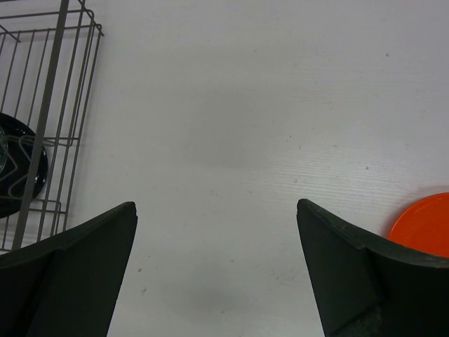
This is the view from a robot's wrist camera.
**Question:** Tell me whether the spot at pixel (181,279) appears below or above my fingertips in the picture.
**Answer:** Below

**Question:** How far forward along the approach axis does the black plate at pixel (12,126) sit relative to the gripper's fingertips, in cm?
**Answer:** ~22.0 cm

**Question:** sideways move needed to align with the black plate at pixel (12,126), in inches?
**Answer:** 11.7 in left

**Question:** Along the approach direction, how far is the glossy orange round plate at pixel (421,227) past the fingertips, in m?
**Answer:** ~0.067 m

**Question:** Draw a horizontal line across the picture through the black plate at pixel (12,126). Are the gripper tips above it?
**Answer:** No

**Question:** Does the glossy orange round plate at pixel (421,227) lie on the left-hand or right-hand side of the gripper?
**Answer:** Right

